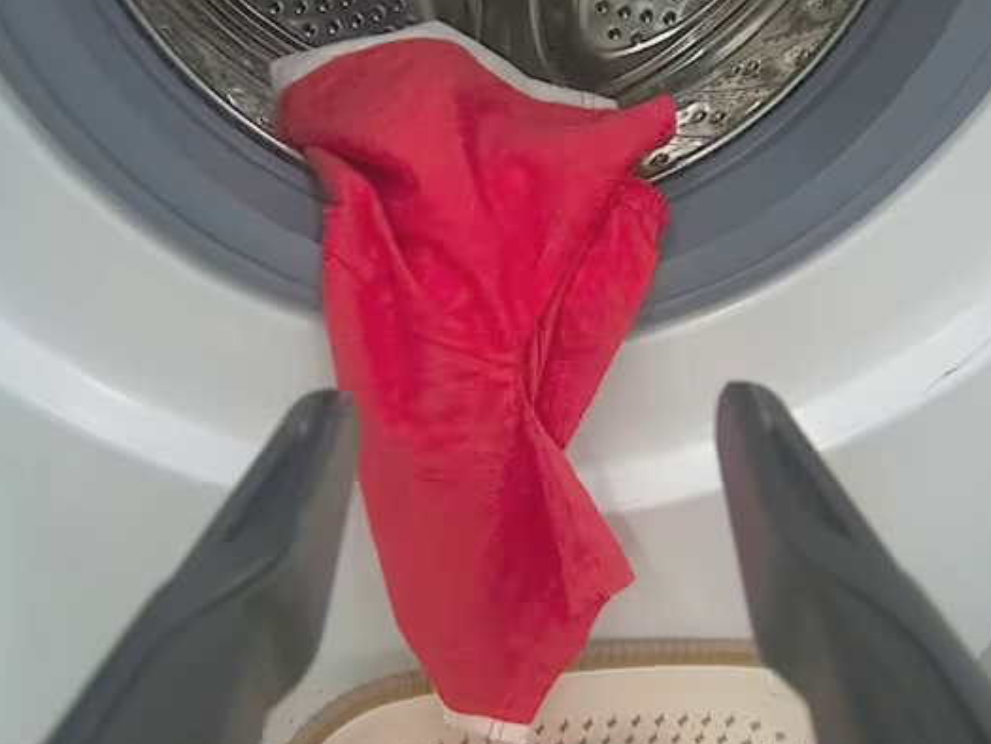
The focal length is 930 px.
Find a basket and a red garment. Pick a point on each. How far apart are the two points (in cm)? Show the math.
Basket: pixel (697, 716), depth ≈ 43.6 cm
Red garment: pixel (497, 216), depth ≈ 31.4 cm
Offset across the image ≈ 24.9 cm
Depth offset = 43.6 - 31.4 = 12.2 cm
Total distance = √(offset across the image² + depth offset²) = √(24.9² + 12.2²) = 27.7 cm
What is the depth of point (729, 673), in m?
0.426
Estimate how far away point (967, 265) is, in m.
0.328
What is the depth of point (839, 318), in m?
0.340
